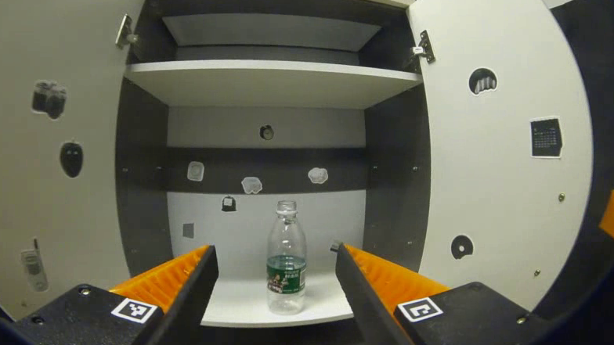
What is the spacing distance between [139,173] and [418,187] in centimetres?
47.5

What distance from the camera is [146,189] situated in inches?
15.51

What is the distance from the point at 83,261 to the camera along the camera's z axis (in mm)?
171

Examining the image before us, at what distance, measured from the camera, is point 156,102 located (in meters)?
0.416

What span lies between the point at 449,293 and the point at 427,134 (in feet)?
1.097

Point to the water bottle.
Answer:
(287,259)

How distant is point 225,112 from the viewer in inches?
21.00

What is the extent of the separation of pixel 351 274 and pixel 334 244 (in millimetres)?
484

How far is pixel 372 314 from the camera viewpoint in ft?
0.297

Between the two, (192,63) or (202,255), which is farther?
(192,63)

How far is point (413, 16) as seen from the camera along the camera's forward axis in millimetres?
324

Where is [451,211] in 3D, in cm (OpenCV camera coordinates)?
(20.1, 6.8, 30.4)

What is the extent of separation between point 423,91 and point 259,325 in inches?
19.81

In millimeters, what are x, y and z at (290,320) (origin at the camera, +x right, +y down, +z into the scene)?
(-16, 278, 344)

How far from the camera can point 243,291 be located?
0.435 meters

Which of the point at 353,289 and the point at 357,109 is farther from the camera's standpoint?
the point at 357,109

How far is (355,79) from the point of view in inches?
14.71
